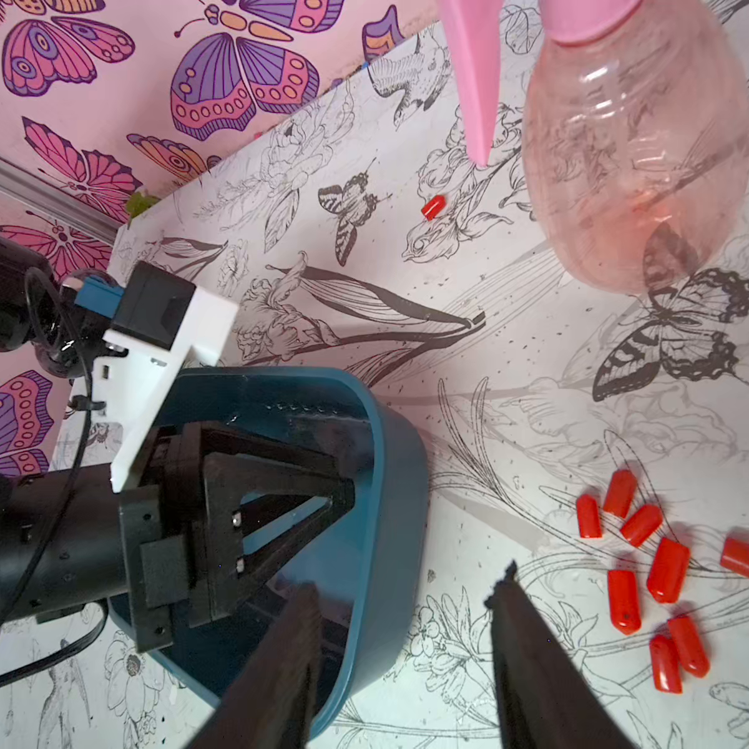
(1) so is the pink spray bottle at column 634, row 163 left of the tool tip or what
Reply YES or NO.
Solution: NO
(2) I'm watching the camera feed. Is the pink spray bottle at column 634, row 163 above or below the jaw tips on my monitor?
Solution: above
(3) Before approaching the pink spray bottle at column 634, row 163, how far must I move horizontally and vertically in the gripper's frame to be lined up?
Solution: right 3.1 inches, then up 3.2 inches
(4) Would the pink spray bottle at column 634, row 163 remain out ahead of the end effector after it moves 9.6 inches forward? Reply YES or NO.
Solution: NO
